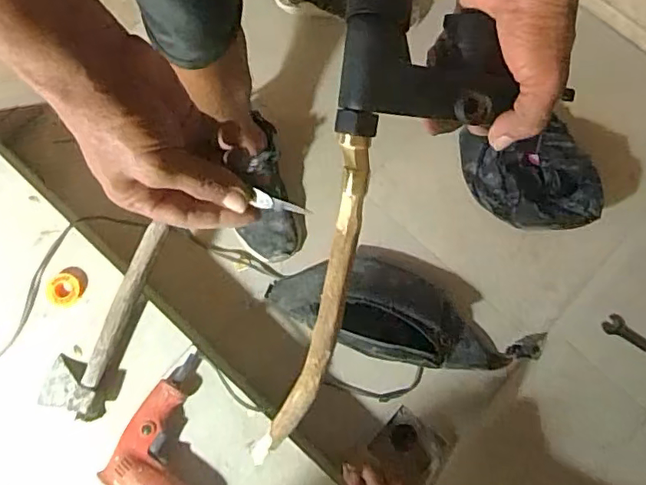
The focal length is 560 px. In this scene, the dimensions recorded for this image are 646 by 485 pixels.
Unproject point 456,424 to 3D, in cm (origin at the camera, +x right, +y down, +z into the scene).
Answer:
(23.1, 31.4, 96.5)

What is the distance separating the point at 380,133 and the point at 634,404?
0.640m

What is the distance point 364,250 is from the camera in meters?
1.032

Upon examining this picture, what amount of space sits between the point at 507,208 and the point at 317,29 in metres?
0.501

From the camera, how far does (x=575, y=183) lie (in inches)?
39.65

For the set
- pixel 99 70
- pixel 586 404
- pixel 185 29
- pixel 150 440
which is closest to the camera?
pixel 99 70

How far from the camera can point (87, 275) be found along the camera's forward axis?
89.7cm

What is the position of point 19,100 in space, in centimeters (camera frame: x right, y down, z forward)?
(-55.4, -26.0, 102.2)

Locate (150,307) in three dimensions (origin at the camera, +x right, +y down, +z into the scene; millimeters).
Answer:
(-273, 103, 887)

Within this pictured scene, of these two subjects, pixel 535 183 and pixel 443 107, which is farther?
pixel 535 183

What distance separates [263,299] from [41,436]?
40.4 centimetres

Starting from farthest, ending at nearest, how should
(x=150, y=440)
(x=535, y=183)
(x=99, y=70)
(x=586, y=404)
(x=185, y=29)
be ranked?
(x=535, y=183)
(x=586, y=404)
(x=150, y=440)
(x=185, y=29)
(x=99, y=70)

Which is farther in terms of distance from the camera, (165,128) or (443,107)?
(443,107)

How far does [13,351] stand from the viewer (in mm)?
877

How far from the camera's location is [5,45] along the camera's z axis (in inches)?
11.87

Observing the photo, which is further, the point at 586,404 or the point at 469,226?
the point at 469,226

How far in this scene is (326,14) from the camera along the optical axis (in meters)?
1.077

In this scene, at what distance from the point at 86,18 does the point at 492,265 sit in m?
0.878

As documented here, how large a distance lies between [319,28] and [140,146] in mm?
847

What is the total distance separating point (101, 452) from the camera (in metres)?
0.843

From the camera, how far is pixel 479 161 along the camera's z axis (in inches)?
41.54

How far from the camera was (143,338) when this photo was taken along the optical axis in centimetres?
88.0

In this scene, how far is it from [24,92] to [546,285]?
1.012 meters
